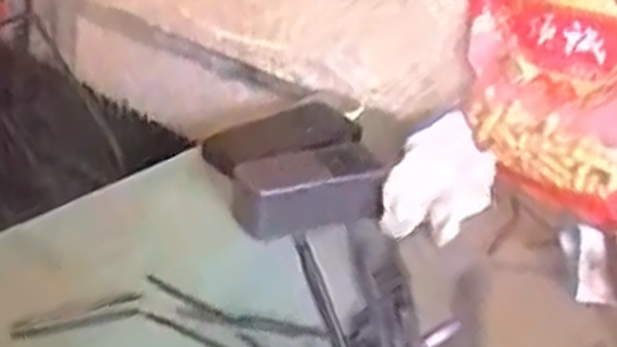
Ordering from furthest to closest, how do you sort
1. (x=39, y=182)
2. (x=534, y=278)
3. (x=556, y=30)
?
(x=39, y=182) → (x=556, y=30) → (x=534, y=278)

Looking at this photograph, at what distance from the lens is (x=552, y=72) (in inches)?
36.21

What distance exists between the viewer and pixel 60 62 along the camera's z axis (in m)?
1.311

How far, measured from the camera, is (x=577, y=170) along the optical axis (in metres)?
0.913

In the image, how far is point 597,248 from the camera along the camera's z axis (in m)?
0.822

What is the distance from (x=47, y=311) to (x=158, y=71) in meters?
0.621

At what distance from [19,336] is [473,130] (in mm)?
491

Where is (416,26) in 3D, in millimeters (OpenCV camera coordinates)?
(114, -158, 1039)

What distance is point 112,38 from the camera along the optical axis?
132.1 cm

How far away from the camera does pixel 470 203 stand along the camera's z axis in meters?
0.905

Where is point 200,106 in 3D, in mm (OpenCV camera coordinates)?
(-143, -90, 1275)

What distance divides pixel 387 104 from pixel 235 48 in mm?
213

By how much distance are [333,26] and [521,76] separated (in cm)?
25.9

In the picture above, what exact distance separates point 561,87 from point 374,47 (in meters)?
0.249

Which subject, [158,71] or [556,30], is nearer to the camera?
[556,30]

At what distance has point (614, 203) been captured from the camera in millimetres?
887

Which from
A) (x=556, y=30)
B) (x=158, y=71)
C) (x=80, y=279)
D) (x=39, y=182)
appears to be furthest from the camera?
(x=39, y=182)

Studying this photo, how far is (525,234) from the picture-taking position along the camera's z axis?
86.1 cm

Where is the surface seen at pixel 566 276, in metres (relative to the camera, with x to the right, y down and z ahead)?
(0.210, 0.084, 0.818)

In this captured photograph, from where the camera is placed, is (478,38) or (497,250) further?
(478,38)

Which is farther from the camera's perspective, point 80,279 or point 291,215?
point 291,215

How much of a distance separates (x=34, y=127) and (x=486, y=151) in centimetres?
71.7

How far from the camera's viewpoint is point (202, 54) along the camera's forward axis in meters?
1.221
